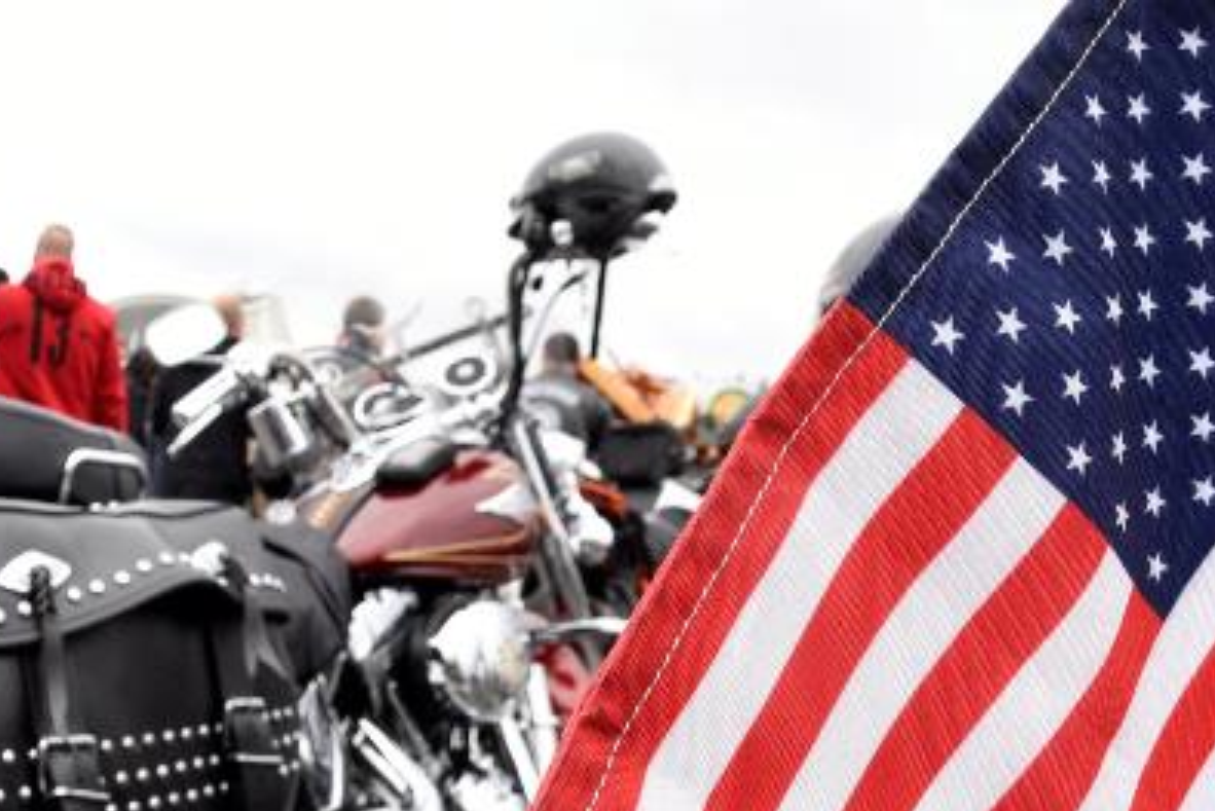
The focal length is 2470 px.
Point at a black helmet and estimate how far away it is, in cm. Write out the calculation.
Location: (593, 198)
Endpoints: (507, 229), (667, 174)
Size in pixels = √((667 - 507)² + (229 - 174)²) = 169 px
True size ≈ 25.8 cm
Distance = focal length · true size / size in pixels = 2470 · 25.8 / 169 = 377.1 cm
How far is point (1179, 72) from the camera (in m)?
1.523
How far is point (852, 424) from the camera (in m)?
1.567
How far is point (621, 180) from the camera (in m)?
3.737
